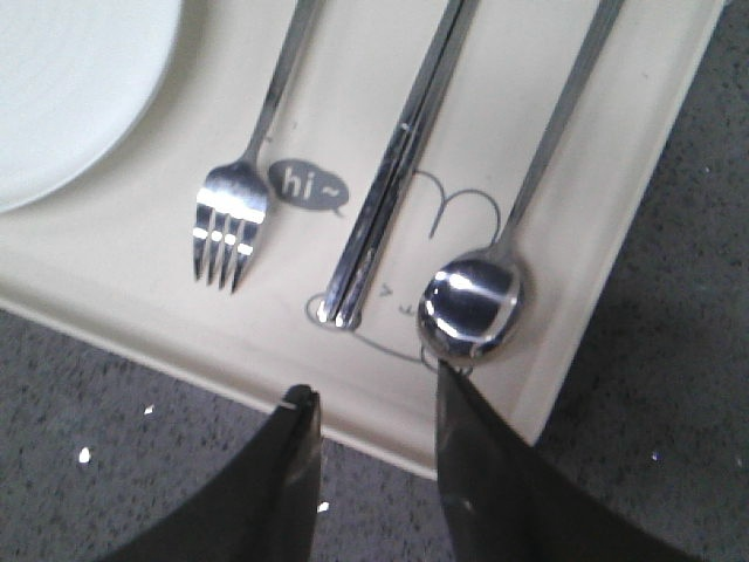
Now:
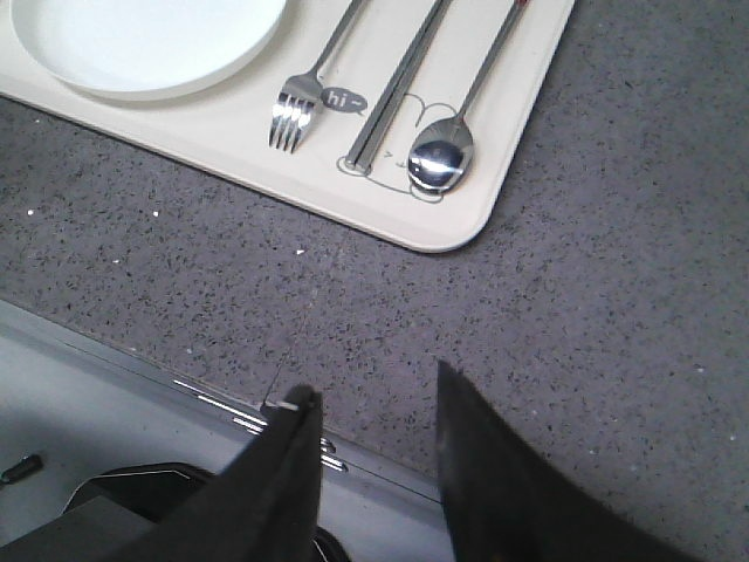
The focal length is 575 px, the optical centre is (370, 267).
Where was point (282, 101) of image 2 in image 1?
[203, 222]
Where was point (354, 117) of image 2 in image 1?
[328, 220]
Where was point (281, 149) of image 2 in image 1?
[215, 285]
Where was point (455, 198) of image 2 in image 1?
[492, 372]
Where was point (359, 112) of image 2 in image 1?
[337, 211]
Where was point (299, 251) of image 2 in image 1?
hidden
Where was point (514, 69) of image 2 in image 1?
[603, 111]
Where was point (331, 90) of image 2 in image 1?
[287, 166]
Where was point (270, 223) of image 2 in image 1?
[213, 412]
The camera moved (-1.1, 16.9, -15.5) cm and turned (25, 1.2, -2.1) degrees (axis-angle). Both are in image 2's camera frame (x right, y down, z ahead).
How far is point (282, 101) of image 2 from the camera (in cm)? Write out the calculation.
In image 1: (203, 222)
Lens distortion: small
Without the rotation = (203, 222) rotated by (-25, -1.2, 2.1) degrees = (176, 476)
Shift in y = 476 - 101 = 375 px
Pixels from centre = 476 - 267 = 209 px
Depth = (focal length * move down - pixels from centre * move ahead) / shift = (575 * 16.9 - 209 * (-15.5)) / 375 = (9717.5 - (-3239.5)) / 375 = 12957 / 375 = 34.6 cm
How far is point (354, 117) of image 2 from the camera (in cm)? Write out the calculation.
In image 1: (328, 220)
Lens distortion: small
Without the rotation = (328, 220) rotated by (-25, -1.2, 2.1) degrees = (310, 478)
Shift in y = 478 - 117 = 361 px
Pixels from centre = 478 - 267 = 211 px
Depth = (focal length * move down - pixels from centre * move ahead) / shift = (575 * 16.9 - 211 * (-15.5)) / 361 = (9717.5 - (-3270.5)) / 361 = 12988 / 361 = 36.0 cm
